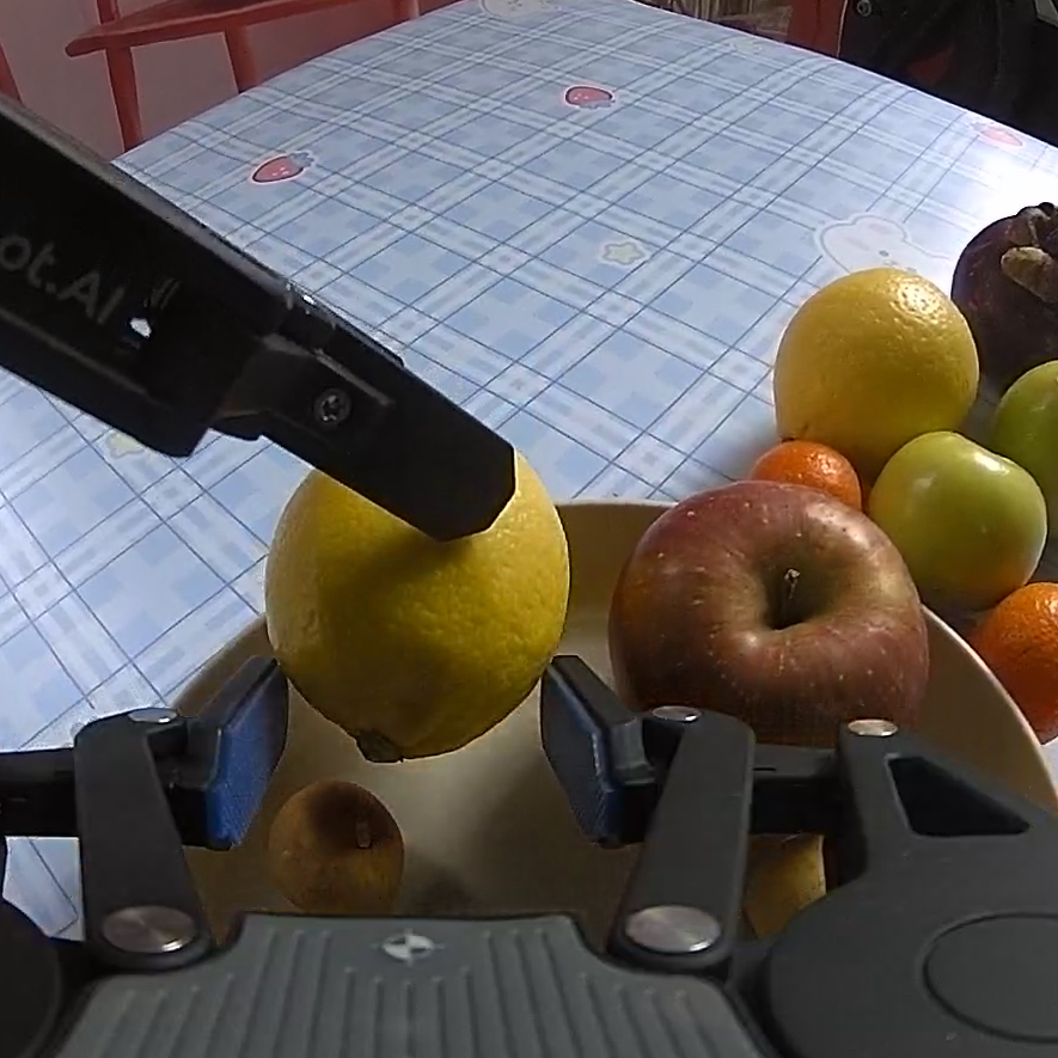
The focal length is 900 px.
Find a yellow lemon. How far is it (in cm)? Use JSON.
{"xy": [411, 637], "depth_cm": 12.4}
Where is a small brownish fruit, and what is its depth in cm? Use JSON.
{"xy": [331, 837], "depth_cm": 13.8}
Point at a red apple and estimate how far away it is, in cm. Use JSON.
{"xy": [763, 605], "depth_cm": 14.7}
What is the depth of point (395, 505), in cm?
12.9
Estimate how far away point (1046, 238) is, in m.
0.217
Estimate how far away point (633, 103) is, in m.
0.417
